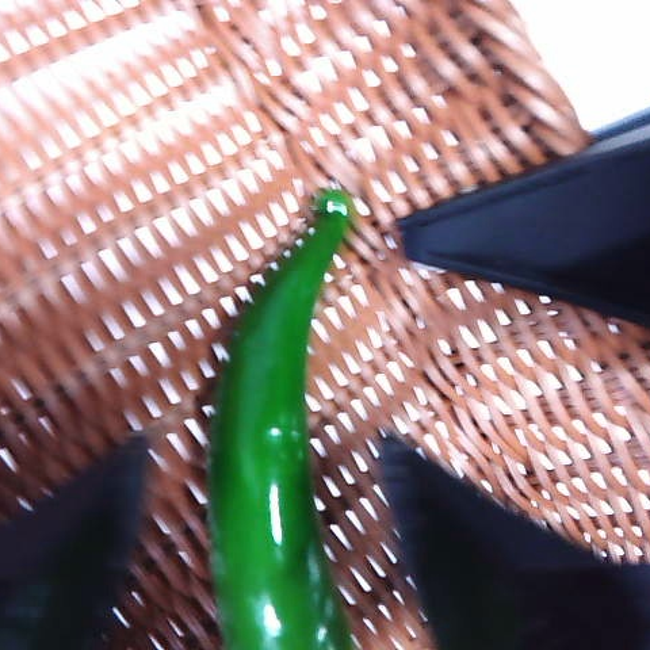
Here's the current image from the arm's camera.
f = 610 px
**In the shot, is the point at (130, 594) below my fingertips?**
yes

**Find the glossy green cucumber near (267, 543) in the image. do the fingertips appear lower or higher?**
higher

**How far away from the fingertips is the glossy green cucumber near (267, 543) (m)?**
0.043 m

